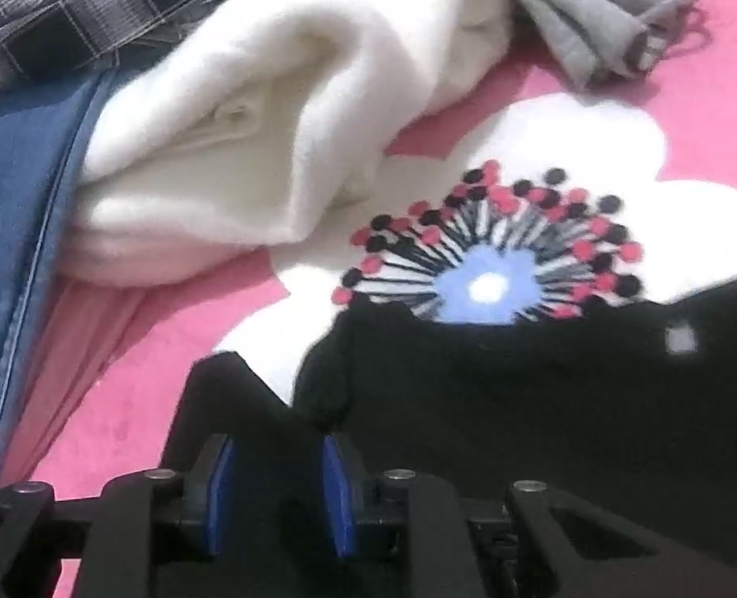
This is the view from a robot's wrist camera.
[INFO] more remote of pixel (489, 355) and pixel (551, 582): Pixel (489, 355)
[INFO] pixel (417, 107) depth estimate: 24.1 centimeters
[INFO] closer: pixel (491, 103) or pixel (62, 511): Pixel (62, 511)
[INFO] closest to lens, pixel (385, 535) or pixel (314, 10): Pixel (385, 535)
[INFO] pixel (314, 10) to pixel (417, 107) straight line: 6.5 centimeters
